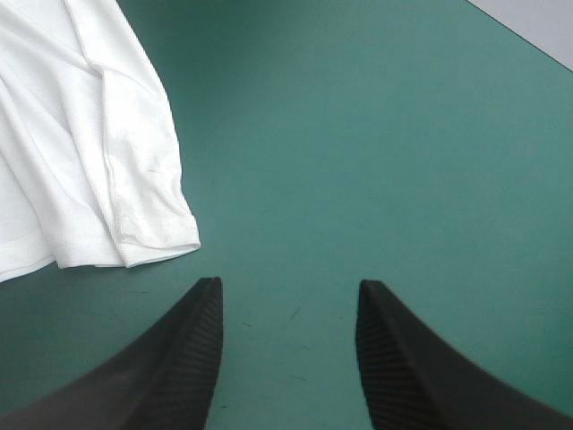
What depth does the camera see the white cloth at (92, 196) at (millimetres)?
Roughly 327 mm from the viewpoint.
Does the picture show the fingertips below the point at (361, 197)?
Yes.
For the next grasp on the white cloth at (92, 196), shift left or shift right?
Going by the photo, left.
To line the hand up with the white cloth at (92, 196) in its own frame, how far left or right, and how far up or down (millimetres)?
Go 144 mm to the left and 44 mm down.
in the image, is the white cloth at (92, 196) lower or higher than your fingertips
In the image, the white cloth at (92, 196) appears higher than the fingertips.
